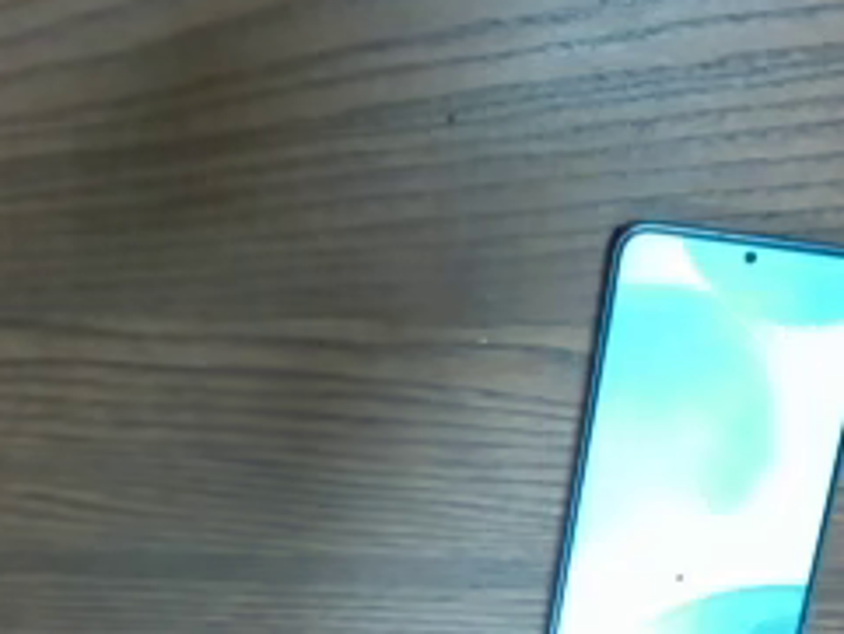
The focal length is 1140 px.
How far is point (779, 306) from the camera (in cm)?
31.9
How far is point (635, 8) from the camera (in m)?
0.31
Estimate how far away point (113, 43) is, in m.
0.31
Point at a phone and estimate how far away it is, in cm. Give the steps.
Position in the image: (737, 309)
Edge pixels: (579, 468), (827, 510)
Size in the image = √((827 − 579)² + (510 − 468)²) = 252 px
Actual size ≈ 7.4 cm
Distance from the camera = focal length × actual size ÷ size in the image = 1140 × 7.4 ÷ 252 = 33.5 cm
